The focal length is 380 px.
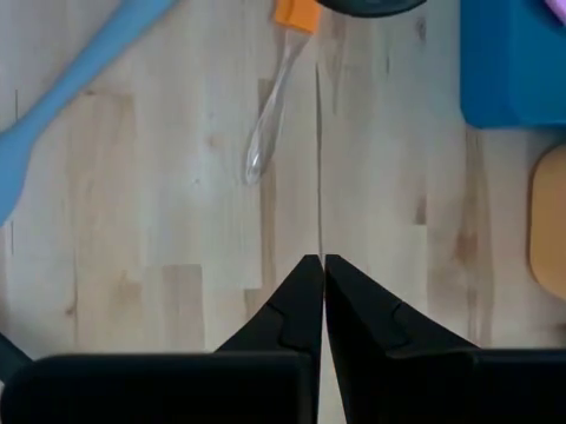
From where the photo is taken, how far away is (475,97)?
277mm

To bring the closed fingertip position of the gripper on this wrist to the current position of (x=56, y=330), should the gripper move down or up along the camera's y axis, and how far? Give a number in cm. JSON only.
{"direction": "down", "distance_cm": 6.6}

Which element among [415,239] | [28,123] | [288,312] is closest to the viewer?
[288,312]

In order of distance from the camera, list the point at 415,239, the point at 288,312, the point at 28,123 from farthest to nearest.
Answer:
the point at 415,239 → the point at 28,123 → the point at 288,312

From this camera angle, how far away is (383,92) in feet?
0.96

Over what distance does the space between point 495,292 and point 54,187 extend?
346mm

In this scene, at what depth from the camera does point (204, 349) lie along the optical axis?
11.27 inches

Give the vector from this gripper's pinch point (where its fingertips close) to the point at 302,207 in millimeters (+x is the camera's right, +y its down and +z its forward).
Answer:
(1, -21, 180)

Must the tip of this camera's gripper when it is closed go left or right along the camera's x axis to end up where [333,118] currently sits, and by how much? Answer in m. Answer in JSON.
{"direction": "right", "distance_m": 0.025}

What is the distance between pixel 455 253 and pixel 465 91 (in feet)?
0.42

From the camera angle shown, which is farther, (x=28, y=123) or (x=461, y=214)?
(x=461, y=214)

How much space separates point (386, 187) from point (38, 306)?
0.27 meters

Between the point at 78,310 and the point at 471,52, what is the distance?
34.3cm

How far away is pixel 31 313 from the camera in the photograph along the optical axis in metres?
0.27

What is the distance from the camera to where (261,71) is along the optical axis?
11.07 inches

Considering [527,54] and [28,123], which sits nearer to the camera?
[28,123]

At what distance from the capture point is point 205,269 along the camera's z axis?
28.4cm

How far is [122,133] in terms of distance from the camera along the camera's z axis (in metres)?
0.27

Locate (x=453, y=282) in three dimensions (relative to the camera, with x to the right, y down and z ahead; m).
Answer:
(0.137, 0.057, 0.305)

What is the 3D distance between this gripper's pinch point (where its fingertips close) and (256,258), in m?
0.18

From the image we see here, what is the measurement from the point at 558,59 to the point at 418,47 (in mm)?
122

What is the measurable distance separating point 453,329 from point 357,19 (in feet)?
0.84

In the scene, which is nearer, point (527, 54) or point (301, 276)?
point (301, 276)

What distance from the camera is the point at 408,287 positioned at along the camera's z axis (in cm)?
30.1

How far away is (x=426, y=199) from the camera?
300mm

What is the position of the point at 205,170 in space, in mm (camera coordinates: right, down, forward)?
(-56, -30, 280)

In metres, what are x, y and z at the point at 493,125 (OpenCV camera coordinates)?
(0.156, -0.064, 0.279)
